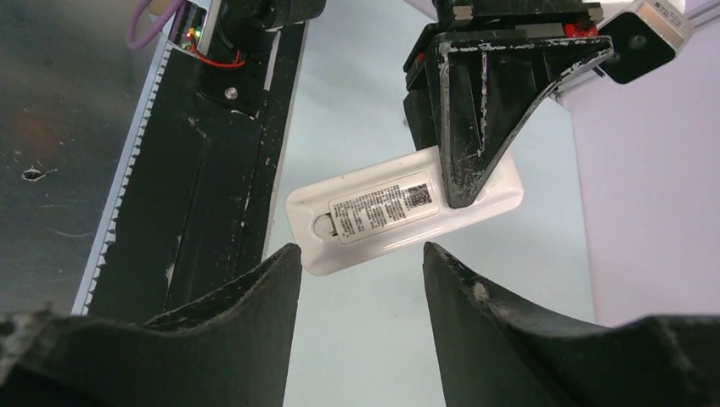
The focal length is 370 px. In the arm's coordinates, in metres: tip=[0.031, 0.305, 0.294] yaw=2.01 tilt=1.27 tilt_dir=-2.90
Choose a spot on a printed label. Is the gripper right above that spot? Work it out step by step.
Printed label: pixel (398, 203)
Spot straight below the gripper: (315, 263)
Gap right in the picture ≈ 0.033 m
Gap up in the picture ≈ 0.031 m
Picture right, in the arm's axes = (cos(yaw), sin(yaw)) = (cos(2.01), sin(2.01)) = (-0.425, 0.905)
Picture up, in the arm's axes = (-sin(yaw), cos(yaw)) = (-0.905, -0.425)
Move = gap right · picture right + gap up · picture up = 0.033 · (-0.425, 0.905) + 0.031 · (-0.905, -0.425) = (-0.042, 0.017) m
Goal = tip + move = (0.031, 0.305) + (-0.042, 0.017) = (-0.011, 0.322) m
Distance to move = √((-0.042)² + 0.017²) = 0.045 m
Lined up (within 0.02 m)? 0.045 ≥ 0.02, so no
